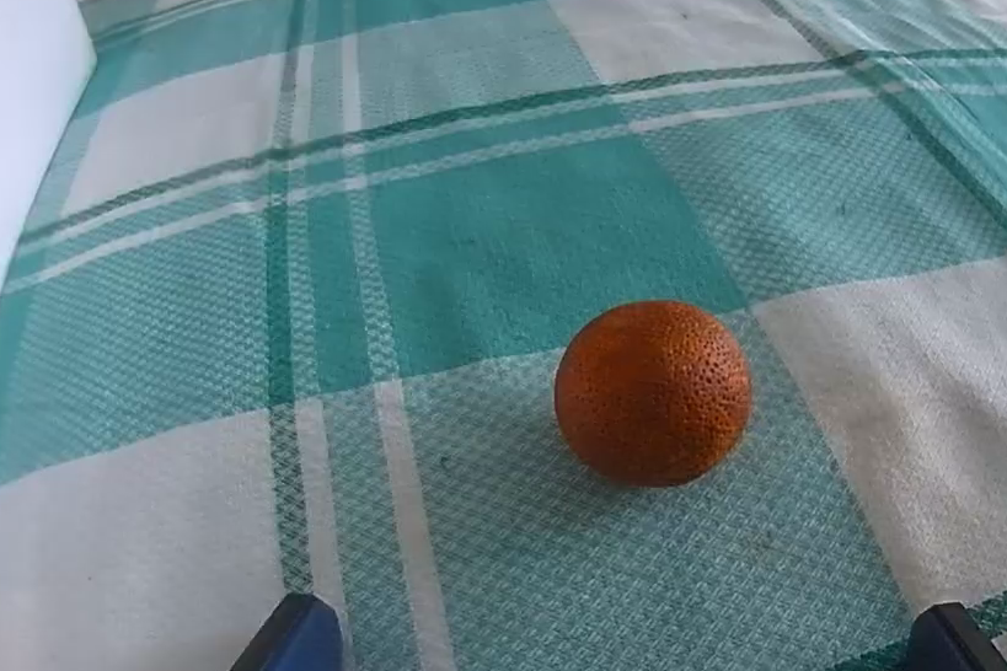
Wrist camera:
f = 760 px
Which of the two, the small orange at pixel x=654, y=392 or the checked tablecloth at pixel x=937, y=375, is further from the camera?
the checked tablecloth

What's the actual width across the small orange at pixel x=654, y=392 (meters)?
roughly 0.032 meters

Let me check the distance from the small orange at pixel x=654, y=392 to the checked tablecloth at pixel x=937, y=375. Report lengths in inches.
roughly 2.7 inches

